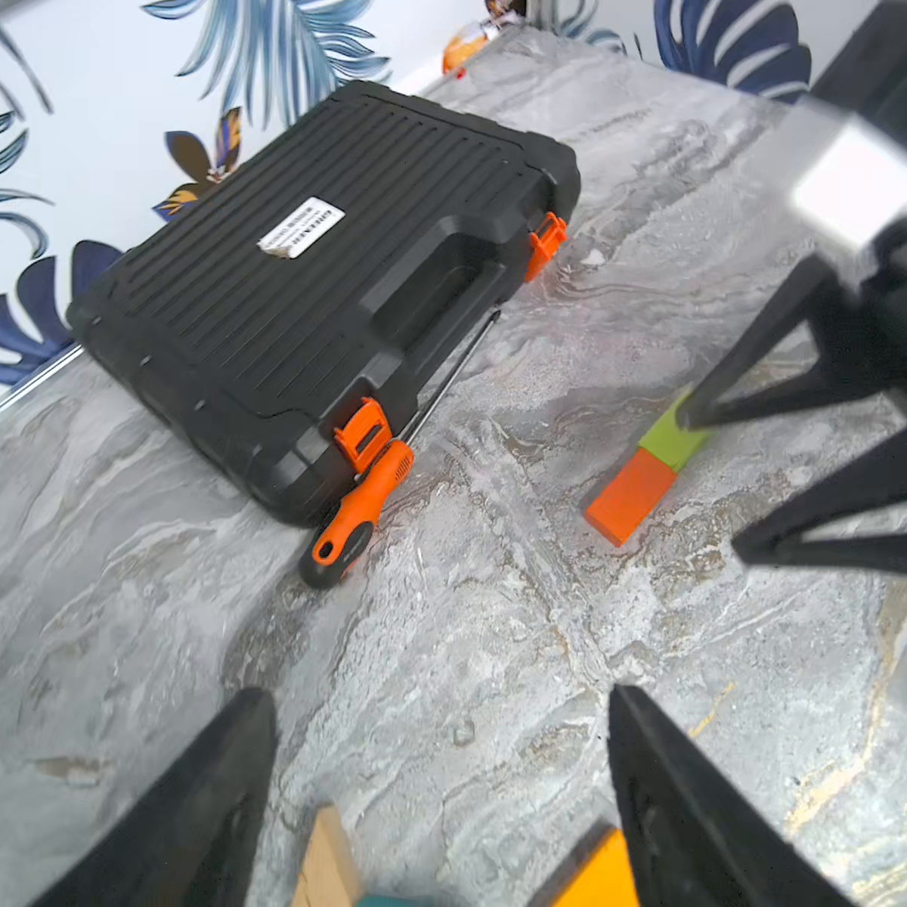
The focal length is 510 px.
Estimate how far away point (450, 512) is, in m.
0.36
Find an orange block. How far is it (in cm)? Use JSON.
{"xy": [642, 483], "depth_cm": 33.2}
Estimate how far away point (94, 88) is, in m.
0.44
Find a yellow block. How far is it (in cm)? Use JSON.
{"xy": [601, 871], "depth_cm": 24.7}
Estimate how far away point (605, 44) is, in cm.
70.9
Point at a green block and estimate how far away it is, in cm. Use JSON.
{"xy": [676, 455], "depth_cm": 33.8}
